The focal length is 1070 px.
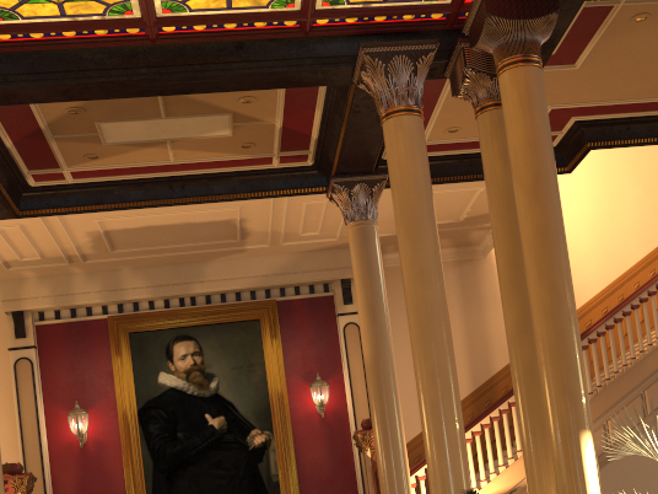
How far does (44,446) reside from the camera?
16.1m

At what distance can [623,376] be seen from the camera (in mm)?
13423

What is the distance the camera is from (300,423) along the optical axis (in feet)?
54.3

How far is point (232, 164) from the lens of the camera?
12.5 meters

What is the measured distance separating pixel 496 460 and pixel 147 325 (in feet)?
18.8

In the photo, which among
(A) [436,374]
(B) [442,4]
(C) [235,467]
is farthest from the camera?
(C) [235,467]

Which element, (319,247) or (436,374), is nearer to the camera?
(436,374)

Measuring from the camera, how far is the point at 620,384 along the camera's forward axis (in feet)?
44.0

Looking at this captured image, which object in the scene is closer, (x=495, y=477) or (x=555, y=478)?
(x=555, y=478)

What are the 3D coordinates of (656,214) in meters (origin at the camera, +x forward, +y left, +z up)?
(18.20, -5.60, 0.59)

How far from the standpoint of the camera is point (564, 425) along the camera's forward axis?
7825 mm

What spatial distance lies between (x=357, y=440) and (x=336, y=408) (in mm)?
3726

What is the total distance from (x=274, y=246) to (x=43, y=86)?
7233mm

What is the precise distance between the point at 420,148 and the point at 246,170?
3.87m

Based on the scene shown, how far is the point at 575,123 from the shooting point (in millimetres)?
12384

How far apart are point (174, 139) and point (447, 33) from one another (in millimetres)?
3299

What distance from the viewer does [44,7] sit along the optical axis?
881cm

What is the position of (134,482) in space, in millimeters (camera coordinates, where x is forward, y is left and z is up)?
(16090, 2873, -3519)

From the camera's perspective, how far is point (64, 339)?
16.7 meters

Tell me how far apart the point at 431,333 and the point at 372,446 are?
444 centimetres

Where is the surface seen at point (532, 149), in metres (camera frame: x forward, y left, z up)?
(8.37, -1.56, 0.75)

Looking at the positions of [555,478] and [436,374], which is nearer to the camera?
[555,478]

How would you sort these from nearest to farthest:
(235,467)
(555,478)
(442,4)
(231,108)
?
1. (555,478)
2. (442,4)
3. (231,108)
4. (235,467)
